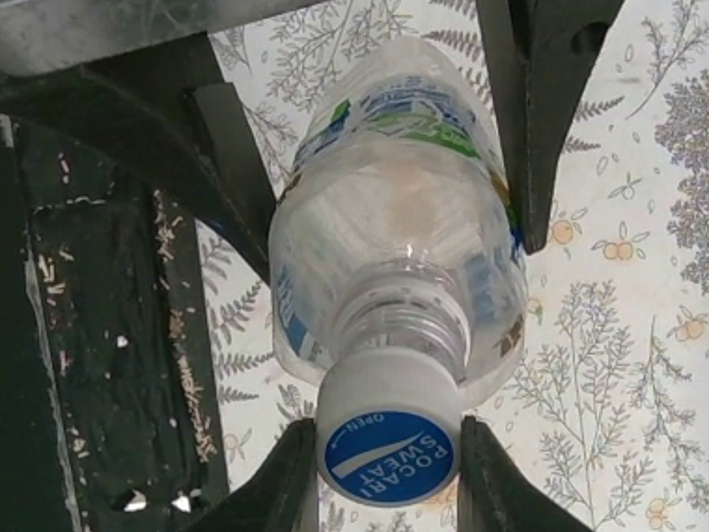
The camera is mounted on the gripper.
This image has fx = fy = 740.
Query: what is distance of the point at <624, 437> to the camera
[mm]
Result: 403
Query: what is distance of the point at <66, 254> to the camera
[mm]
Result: 405
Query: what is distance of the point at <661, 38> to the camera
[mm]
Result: 393
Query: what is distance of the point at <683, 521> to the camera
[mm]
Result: 405
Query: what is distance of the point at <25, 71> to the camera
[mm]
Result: 77
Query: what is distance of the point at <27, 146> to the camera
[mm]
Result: 401
